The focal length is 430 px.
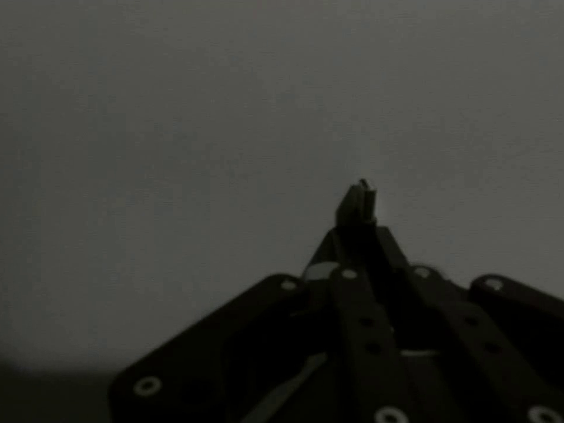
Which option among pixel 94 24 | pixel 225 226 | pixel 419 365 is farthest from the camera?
pixel 225 226

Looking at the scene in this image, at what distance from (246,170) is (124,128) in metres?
0.046

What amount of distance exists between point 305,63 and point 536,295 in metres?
0.101

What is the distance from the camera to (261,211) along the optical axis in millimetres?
165

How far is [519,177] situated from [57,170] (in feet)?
0.565

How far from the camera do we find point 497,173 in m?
0.163

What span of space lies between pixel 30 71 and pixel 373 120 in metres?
0.120

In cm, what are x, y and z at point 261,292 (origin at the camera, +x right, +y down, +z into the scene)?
(-0.6, 2.2, 11.7)

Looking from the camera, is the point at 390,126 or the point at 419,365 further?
the point at 390,126

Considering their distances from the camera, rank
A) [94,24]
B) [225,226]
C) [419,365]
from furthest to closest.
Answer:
[225,226] → [94,24] → [419,365]

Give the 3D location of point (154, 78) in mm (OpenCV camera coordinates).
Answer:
(-44, -46, 149)

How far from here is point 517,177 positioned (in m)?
0.164

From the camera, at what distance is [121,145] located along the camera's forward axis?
156mm

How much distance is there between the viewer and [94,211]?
0.164 m

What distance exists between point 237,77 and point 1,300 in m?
0.131

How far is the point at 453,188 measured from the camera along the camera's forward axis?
165 millimetres

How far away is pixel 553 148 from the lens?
16.1cm

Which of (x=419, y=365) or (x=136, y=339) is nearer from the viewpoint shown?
(x=419, y=365)

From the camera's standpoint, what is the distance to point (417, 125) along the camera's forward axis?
0.157 metres

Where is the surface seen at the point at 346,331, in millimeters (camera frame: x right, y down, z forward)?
(14, 26, 94)

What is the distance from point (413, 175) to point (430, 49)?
4.4 centimetres

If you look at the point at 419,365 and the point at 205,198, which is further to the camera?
the point at 205,198

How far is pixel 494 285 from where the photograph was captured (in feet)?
0.392
